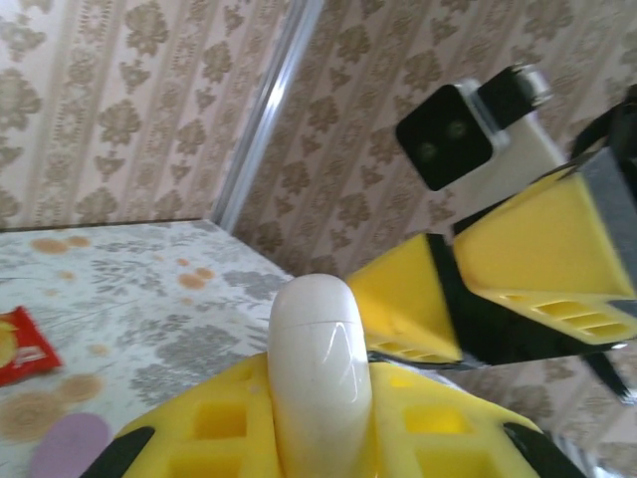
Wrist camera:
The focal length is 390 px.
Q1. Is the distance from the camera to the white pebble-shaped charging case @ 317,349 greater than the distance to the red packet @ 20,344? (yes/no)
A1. No.

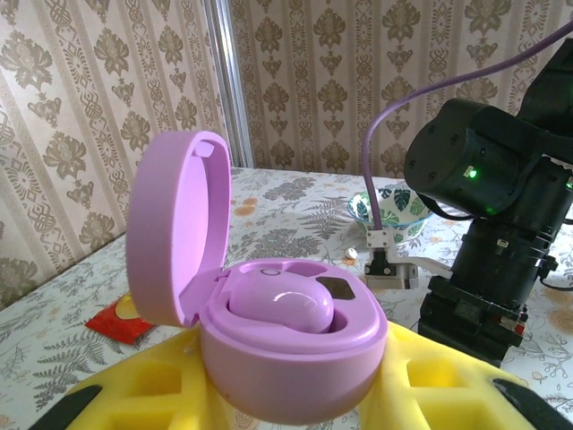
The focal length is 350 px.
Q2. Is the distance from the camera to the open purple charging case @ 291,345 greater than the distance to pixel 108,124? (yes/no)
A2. No.

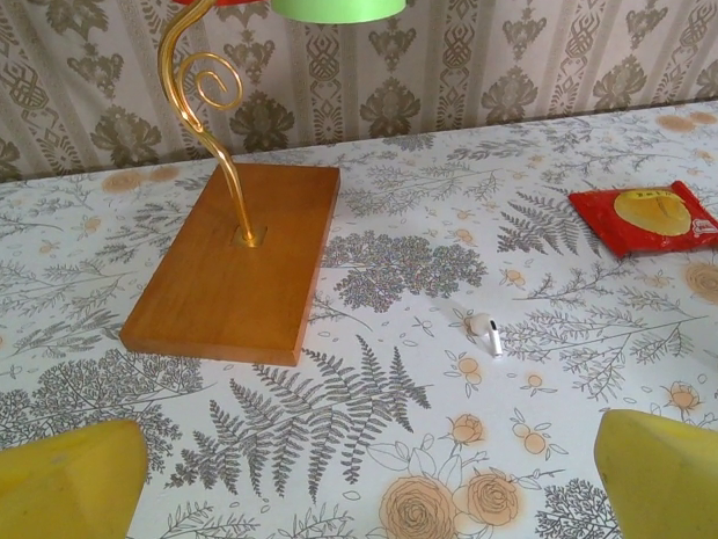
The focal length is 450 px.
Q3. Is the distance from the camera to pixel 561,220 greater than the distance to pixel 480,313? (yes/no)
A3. Yes.

